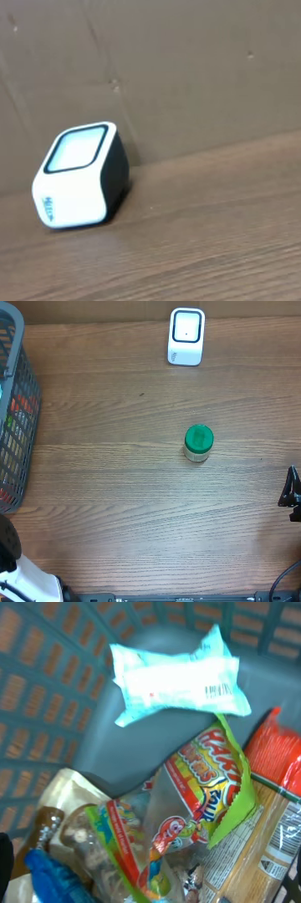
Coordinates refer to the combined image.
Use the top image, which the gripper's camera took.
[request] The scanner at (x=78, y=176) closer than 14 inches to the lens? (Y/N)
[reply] N
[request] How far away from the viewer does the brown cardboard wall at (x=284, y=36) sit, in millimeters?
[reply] 550 millimeters
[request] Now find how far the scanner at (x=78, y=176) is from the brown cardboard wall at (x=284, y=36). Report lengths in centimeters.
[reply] 31.4 centimeters
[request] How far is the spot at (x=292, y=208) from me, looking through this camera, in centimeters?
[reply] 42.3 centimeters
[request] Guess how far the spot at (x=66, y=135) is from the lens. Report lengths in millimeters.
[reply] 601 millimeters
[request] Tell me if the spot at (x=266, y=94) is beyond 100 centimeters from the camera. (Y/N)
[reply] N
